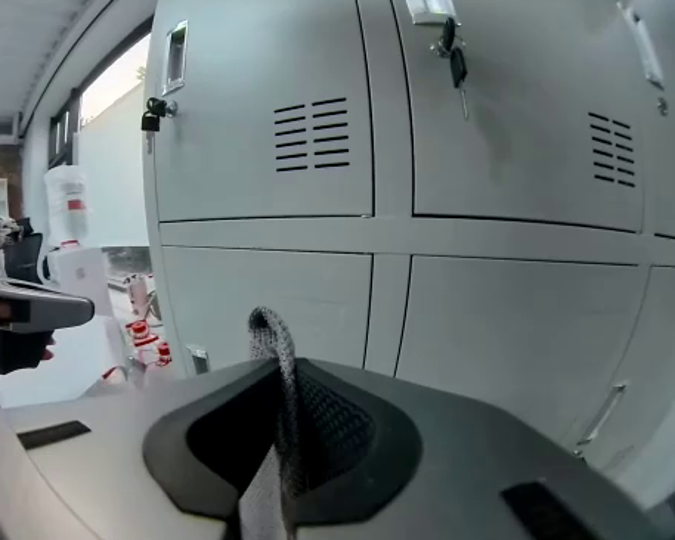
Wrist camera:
- range to the locker doors near (x=269, y=87) (m): 0.160
- the surface at (x=225, y=233) depth (m): 0.209
- real distance the locker doors near (x=269, y=87) to the surface at (x=189, y=405) (m): 0.238
- the surface at (x=189, y=405)/the surface at (x=110, y=92) farther from lens: surface at (x=110, y=92)
- the surface at (x=154, y=325) depth value (m): 0.878
- the surface at (x=93, y=230) or the surface at (x=405, y=307) in front: surface at (x=405, y=307)
